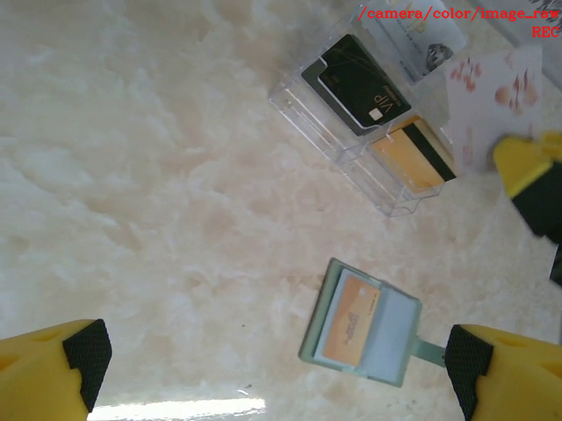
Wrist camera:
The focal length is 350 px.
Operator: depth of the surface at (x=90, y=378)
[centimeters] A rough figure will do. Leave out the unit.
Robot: 9
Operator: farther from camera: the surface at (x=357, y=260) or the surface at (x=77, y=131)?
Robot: surface at (x=357, y=260)
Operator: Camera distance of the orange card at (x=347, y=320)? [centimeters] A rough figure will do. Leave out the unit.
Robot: 36
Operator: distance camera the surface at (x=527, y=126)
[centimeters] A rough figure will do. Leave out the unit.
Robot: 23
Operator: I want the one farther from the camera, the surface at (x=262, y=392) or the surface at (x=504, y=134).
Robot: surface at (x=262, y=392)
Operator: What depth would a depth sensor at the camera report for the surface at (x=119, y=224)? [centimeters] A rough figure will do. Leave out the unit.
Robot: 25
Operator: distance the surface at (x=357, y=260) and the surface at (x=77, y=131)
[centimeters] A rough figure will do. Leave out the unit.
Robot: 29
